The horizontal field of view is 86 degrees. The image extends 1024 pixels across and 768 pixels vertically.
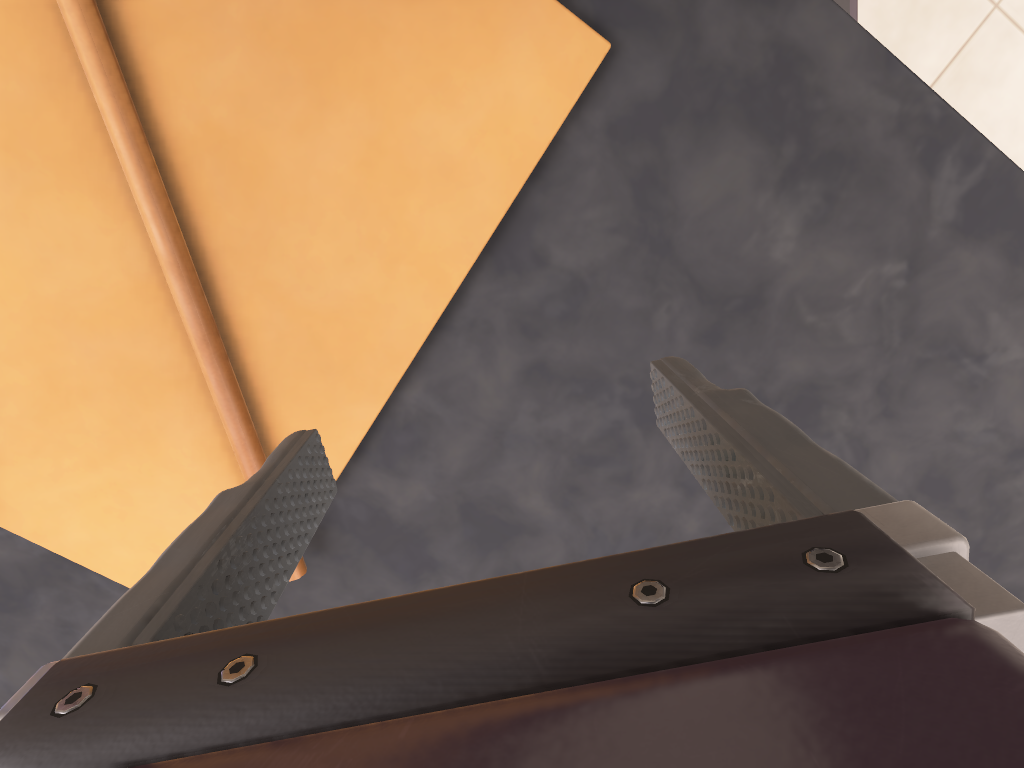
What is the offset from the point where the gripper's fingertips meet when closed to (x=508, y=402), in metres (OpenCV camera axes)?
(0.005, -0.002, 0.177)

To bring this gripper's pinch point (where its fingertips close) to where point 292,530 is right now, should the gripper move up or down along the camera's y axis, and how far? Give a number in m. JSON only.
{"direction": "down", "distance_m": 0.026}

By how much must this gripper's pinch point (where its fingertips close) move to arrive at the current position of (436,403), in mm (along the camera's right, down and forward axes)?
(-42, -2, 177)

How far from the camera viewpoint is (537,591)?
69mm

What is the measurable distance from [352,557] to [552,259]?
0.252 meters

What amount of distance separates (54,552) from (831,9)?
1.915 feet

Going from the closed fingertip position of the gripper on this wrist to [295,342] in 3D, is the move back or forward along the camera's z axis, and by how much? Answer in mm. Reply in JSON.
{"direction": "forward", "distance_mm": 150}

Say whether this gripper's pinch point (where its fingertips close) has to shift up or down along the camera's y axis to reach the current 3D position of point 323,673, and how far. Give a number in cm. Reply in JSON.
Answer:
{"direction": "down", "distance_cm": 1.9}

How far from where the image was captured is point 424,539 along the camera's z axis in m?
0.394

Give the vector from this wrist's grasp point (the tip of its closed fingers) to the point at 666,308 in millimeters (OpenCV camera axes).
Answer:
(103, -61, 158)

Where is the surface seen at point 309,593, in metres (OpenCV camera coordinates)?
(-0.149, 0.154, 0.408)

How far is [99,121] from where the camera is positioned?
296 millimetres

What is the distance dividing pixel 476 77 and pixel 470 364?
0.530 ft

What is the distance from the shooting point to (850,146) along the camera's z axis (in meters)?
0.315

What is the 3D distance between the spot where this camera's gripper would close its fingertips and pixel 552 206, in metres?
0.185

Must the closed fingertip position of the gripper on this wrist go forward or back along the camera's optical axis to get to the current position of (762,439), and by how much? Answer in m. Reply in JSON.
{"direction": "back", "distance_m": 0.070}

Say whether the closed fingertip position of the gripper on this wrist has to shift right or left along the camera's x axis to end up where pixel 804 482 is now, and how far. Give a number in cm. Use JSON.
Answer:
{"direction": "right", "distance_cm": 5.9}

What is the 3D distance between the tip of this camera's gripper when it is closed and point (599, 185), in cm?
19.6

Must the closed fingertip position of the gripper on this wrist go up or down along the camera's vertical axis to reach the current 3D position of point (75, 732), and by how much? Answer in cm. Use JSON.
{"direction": "down", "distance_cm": 2.5}

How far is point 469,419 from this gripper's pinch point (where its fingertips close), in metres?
0.182
